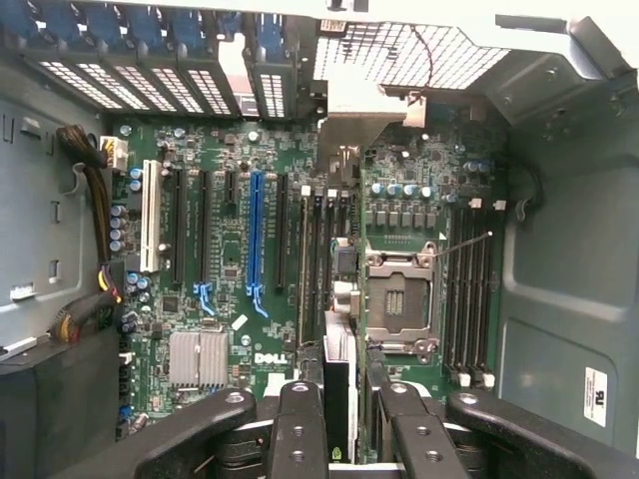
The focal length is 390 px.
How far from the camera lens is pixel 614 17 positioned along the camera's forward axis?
0.180 meters

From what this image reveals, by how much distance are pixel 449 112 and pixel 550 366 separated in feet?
0.679

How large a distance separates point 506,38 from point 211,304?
10.44 inches

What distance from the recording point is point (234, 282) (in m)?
0.318

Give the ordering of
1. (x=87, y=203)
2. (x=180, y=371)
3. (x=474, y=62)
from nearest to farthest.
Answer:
(x=474, y=62)
(x=87, y=203)
(x=180, y=371)

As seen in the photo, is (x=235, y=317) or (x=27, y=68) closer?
(x=27, y=68)

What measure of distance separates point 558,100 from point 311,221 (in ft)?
0.603

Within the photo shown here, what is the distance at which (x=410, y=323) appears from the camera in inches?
12.81

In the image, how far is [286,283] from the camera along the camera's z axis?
0.320 m

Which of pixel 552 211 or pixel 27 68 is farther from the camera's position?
pixel 552 211

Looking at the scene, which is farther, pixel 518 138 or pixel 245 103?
pixel 518 138

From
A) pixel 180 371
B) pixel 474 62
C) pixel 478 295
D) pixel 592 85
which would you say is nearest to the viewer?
pixel 592 85

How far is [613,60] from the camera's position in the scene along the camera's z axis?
0.606 ft

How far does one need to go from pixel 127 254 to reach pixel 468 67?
28.3cm

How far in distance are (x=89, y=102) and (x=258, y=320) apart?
0.673 ft

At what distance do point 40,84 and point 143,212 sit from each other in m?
0.103

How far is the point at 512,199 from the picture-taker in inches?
12.75

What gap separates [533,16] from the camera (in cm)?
19.1

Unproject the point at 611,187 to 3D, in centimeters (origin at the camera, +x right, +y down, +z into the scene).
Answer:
(17.0, -3.3, 22.5)

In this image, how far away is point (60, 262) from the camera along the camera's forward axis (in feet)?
0.849

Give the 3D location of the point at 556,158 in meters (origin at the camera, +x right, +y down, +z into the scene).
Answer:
(0.166, -0.060, 0.272)

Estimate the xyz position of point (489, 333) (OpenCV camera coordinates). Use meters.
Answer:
(0.145, 0.076, 0.332)

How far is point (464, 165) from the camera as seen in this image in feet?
1.071
